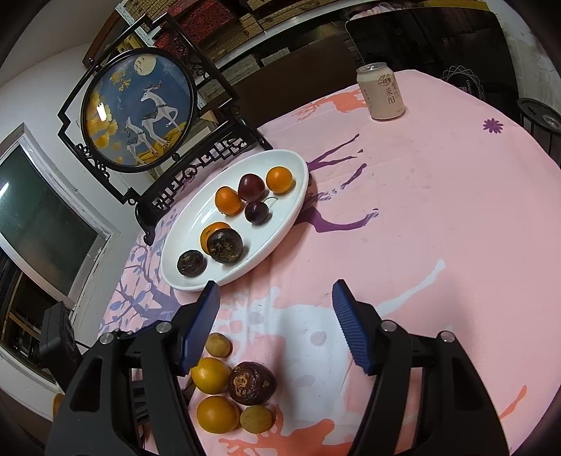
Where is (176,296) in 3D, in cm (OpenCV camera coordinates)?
(-14.6, 9.8, 27.9)

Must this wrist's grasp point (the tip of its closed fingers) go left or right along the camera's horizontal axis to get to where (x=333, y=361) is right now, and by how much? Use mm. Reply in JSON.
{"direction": "right", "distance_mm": 40}

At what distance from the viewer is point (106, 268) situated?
1006 millimetres

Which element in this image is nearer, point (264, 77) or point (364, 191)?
point (364, 191)

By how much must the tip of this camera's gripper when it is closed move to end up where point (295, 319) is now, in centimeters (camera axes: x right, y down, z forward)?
(1.4, 4.0, 4.3)

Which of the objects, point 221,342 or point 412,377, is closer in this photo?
point 412,377

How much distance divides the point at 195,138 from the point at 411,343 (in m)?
1.37

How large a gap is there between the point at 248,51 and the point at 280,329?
123.5cm

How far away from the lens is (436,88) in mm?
260

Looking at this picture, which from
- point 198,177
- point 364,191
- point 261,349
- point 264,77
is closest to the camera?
point 261,349

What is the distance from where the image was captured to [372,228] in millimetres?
186

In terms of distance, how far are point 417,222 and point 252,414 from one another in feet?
0.67

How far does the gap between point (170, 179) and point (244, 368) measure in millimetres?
474

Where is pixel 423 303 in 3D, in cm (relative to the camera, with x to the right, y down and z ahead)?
(10.4, 5.3, 12.2)

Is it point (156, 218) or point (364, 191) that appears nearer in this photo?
point (364, 191)

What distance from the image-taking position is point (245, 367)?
5.74 inches

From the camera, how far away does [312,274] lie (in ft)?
0.63

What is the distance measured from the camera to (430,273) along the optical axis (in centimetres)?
13.1

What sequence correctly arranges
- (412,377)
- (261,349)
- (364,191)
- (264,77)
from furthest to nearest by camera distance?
(264,77)
(364,191)
(261,349)
(412,377)

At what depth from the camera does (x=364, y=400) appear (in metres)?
0.10

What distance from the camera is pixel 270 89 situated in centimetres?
94.3

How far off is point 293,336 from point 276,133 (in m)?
0.44

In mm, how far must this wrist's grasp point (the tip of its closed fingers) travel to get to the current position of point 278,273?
85

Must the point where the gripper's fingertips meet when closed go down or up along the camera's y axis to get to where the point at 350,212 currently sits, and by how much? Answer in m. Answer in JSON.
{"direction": "up", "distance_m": 0.054}

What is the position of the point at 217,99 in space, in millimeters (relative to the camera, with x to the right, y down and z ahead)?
(-339, -728, 1017)

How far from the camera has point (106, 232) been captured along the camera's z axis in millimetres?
1094

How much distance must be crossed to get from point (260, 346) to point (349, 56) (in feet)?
3.73
